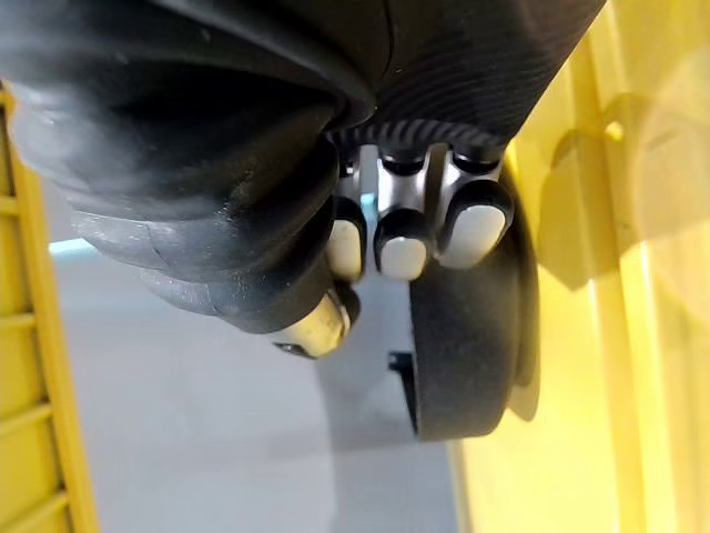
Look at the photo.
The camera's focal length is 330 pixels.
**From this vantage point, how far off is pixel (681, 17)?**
Pixel (681, 17) sits about 3.2 inches away.

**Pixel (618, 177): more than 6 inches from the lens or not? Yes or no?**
No

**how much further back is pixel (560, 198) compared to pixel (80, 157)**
3.1 inches farther.

